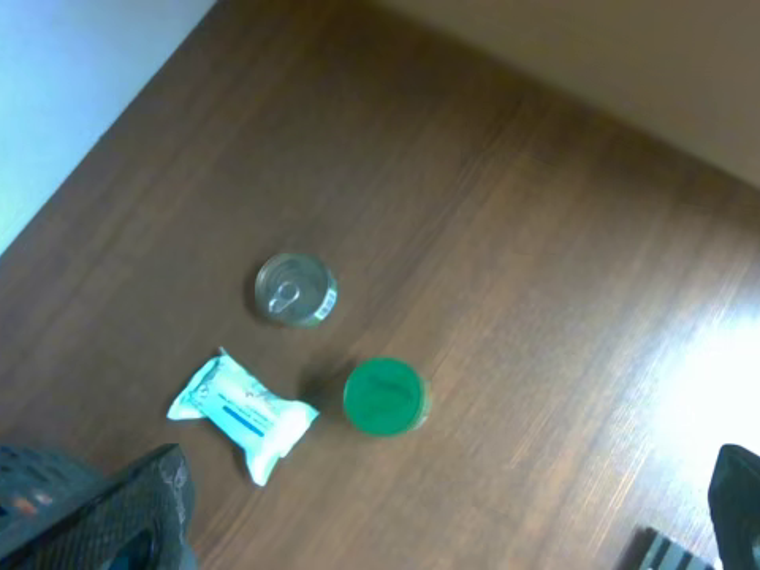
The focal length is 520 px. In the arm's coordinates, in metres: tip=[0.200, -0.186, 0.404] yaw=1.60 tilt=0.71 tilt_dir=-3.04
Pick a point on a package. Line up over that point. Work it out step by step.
Package: pixel (265, 421)
Spot straight below the gripper: (482, 440)
Offset right in the image ≈ -0.201 m
Offset up in the image ≈ 0.016 m
Image right, in the arm's axes = (cos(yaw), sin(yaw)) = (cos(1.60), sin(1.60)) = (-0.029, 1.000)
Image up, in the arm's axes = (-sin(yaw), cos(yaw)) = (-1.000, -0.029)
Move = offset right × image right + offset up × image up = -0.201 × (-0.029, 1.000) + 0.016 × (-1.000, -0.029) = (-0.010, -0.201) m
Target = tip + move = (0.200, -0.186) + (-0.010, -0.201) = (0.190, -0.387) m
Length of the move = √((-0.010)² + (-0.201)²) = 0.201 m
Lined up before the move (within 0.02 m)? 0.201 ≥ 0.02, so no
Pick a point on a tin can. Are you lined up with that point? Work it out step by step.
Tin can: pixel (296, 285)
Spot straight below the gripper: (482, 440)
Offset right in the image ≈ -0.183 m
Offset up in the image ≈ 0.147 m
Image right, in the arm's axes = (cos(yaw), sin(yaw)) = (cos(1.60), sin(1.60)) = (-0.029, 1.000)
Image up, in the arm's axes = (-sin(yaw), cos(yaw)) = (-1.000, -0.029)
Move = offset right × image right + offset up × image up = -0.183 × (-0.029, 1.000) + 0.147 × (-1.000, -0.029) = (-0.142, -0.187) m
Target = tip + move = (0.200, -0.186) + (-0.142, -0.187) = (0.058, -0.373) m
Length of the move = √((-0.142)² + (-0.187)²) = 0.235 m
Lined up (within 0.02 m)? 0.235 ≥ 0.02, so no
